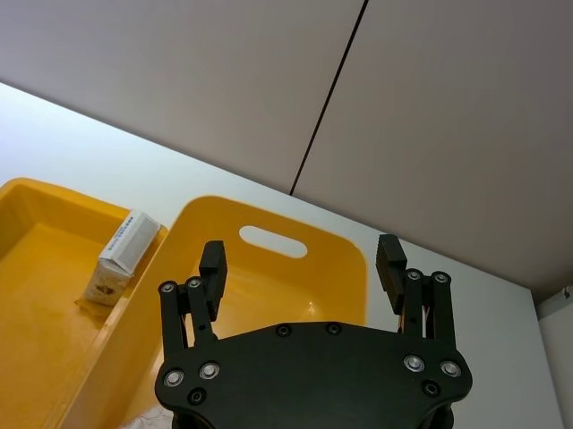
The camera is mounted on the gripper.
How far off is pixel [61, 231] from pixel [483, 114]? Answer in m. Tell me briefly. Just about 0.488 metres.
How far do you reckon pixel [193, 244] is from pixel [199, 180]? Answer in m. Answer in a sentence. It comes to 0.130 metres.
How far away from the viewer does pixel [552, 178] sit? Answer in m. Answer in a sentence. I'd say 0.372 metres.
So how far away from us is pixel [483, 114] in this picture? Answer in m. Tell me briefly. Roughly 0.346 metres from the viewpoint.
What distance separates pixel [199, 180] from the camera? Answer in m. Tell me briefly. Looks like 0.507 metres.
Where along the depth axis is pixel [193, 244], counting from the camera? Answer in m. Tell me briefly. Maybe 0.409 metres.
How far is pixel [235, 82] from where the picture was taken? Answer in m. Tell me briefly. Somewhere near 0.411 metres.
